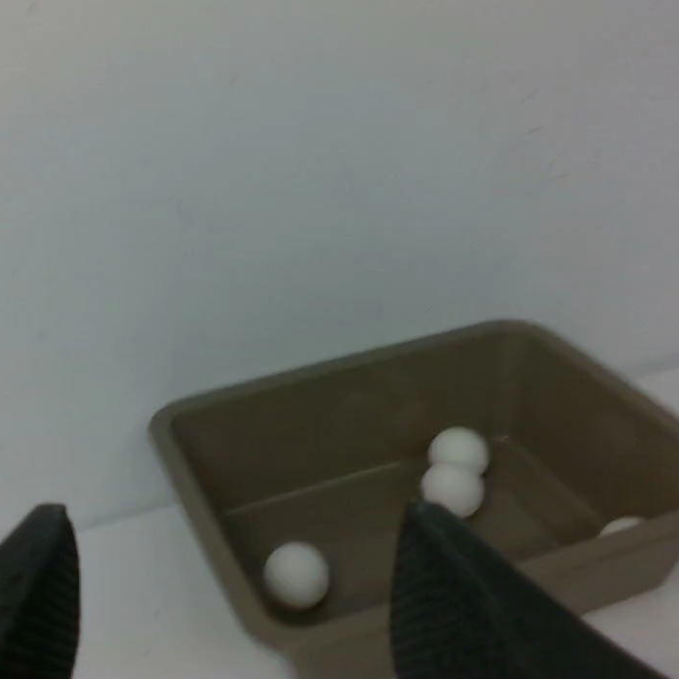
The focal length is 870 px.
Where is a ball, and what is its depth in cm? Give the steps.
Pixel: (297, 571)
Edges: (296, 542), (296, 609)
Size in the image = 609 - 542 = 67 px
True size ~ 4.1 cm
Depth = focal length * true size / size in the image = 870 * 4.1 / 67 = 53.2 cm
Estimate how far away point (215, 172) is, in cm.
52.9
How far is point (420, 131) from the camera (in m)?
0.56
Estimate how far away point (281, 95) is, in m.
0.52
